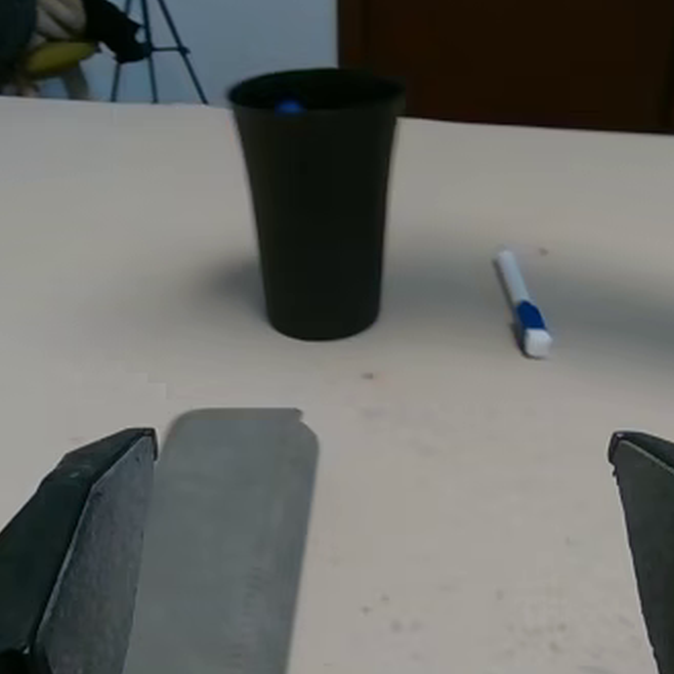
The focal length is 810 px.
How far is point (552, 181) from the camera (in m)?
0.573
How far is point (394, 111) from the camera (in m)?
0.346
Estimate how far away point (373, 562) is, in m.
0.274
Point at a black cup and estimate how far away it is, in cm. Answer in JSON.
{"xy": [314, 125], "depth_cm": 33.1}
